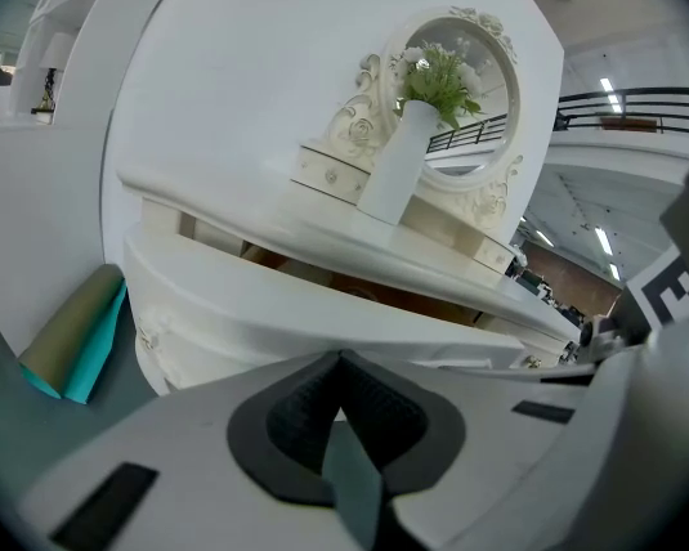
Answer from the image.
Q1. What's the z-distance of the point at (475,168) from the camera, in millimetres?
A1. Around 505 mm

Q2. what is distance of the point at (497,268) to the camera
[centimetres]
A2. Around 52.4 cm

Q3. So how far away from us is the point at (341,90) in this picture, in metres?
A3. Around 0.375 m

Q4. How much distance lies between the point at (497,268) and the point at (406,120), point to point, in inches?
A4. Around 20.2 in

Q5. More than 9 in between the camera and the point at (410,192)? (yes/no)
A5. Yes

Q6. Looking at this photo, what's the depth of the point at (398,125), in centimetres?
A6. Around 29.4 cm

